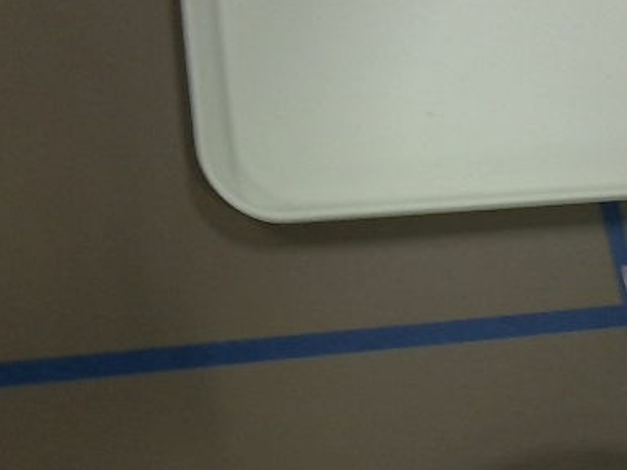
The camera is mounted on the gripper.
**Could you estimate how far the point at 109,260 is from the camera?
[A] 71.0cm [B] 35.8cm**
[B] 35.8cm

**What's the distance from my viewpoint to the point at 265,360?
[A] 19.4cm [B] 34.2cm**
[B] 34.2cm

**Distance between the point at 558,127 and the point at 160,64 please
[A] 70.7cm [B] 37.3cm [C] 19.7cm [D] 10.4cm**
[C] 19.7cm

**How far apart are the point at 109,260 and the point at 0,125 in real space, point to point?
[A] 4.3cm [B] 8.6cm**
[B] 8.6cm

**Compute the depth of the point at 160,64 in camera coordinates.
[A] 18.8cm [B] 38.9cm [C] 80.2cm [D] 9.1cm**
[B] 38.9cm

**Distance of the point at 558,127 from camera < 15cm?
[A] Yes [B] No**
[B] No

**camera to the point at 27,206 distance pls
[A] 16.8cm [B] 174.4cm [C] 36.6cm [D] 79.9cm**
[C] 36.6cm

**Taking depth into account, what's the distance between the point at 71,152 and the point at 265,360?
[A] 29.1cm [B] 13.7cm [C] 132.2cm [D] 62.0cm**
[B] 13.7cm

